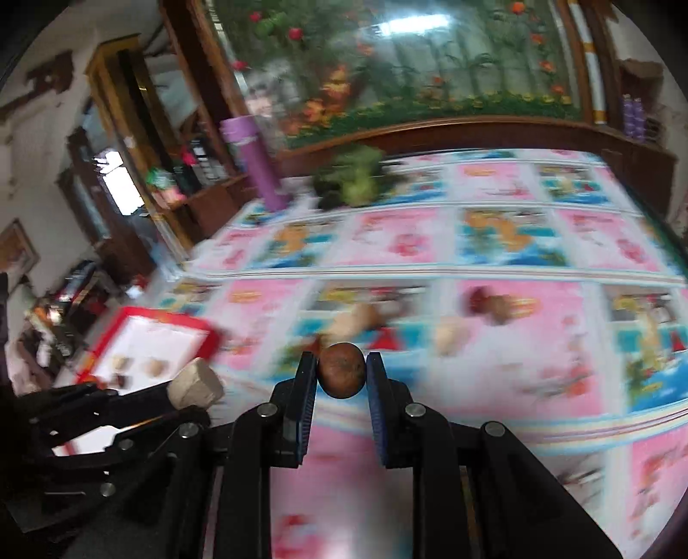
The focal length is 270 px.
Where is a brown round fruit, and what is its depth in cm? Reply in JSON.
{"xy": [342, 363], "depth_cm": 11.1}
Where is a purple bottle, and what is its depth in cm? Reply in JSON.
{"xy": [240, 130], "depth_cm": 41.0}
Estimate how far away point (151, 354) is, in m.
0.276
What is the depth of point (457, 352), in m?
0.174
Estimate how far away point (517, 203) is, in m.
0.284
